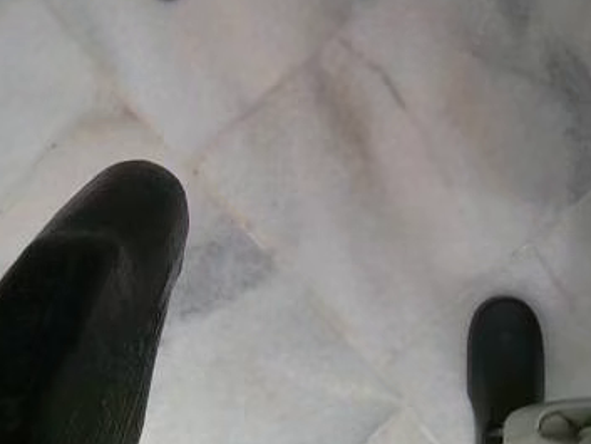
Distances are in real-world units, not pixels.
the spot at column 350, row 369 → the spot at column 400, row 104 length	26 centimeters
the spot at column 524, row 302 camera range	63 centimeters
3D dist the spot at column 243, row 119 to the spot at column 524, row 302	32 centimeters
